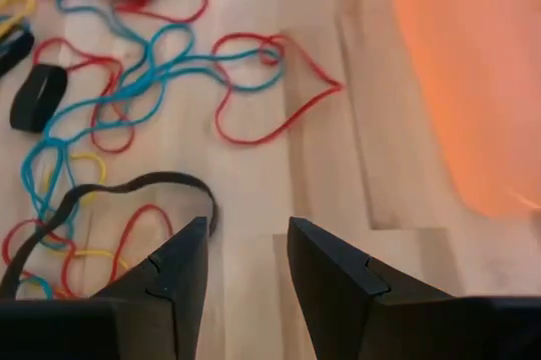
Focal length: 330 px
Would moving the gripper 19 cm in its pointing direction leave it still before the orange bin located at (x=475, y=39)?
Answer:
no
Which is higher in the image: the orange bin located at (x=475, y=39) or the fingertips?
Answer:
the orange bin located at (x=475, y=39)
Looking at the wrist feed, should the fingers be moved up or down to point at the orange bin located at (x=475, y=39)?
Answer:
up
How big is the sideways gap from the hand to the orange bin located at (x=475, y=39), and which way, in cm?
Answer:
right 16.2
